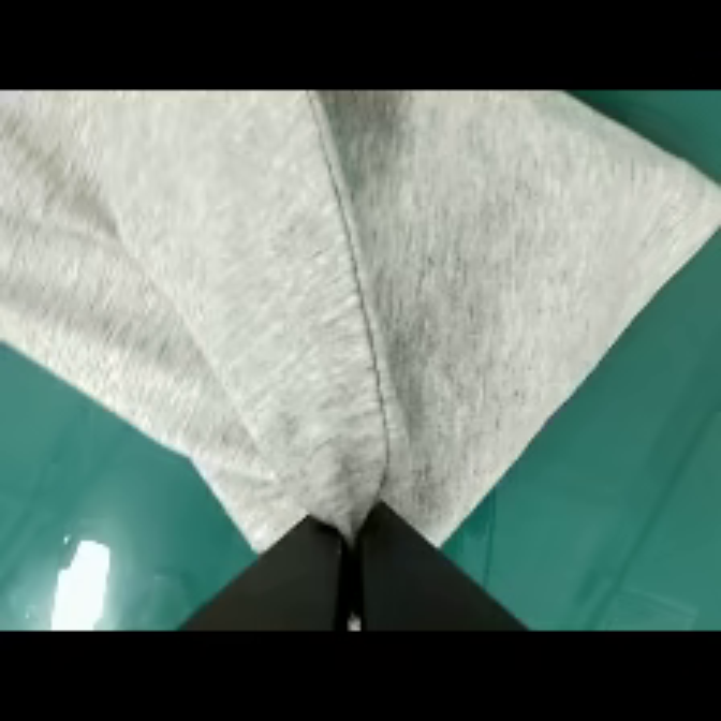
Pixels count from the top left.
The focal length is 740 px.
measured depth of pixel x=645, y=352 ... 236 mm
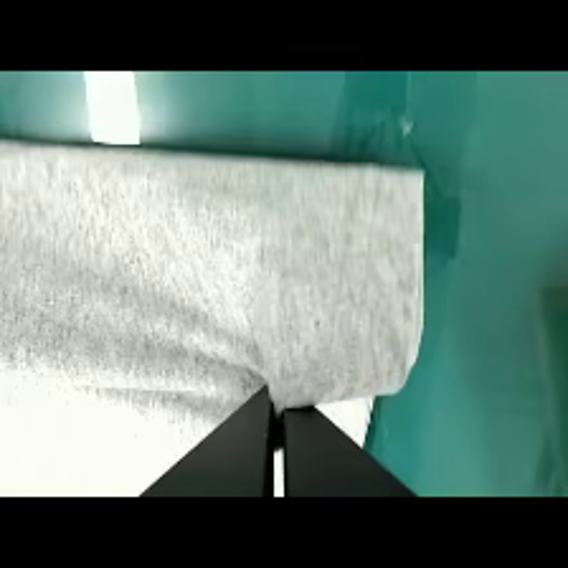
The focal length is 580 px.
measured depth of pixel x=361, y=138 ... 199 mm
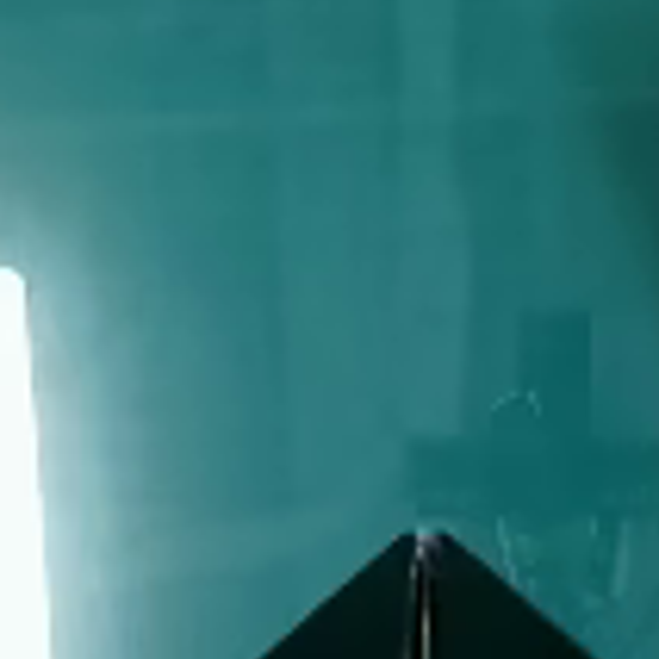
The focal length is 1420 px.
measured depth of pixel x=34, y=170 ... 418 mm
